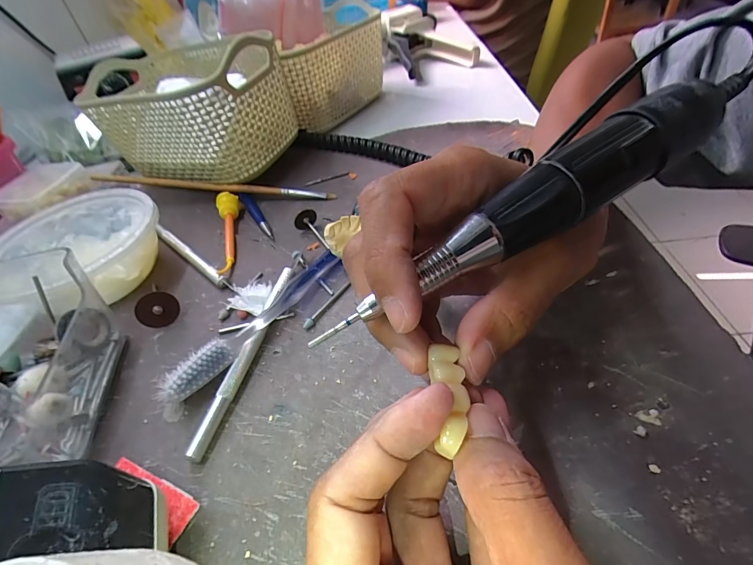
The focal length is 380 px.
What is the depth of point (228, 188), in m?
0.314
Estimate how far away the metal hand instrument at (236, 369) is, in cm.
20.2
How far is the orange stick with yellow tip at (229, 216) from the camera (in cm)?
28.1
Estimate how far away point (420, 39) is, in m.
0.483
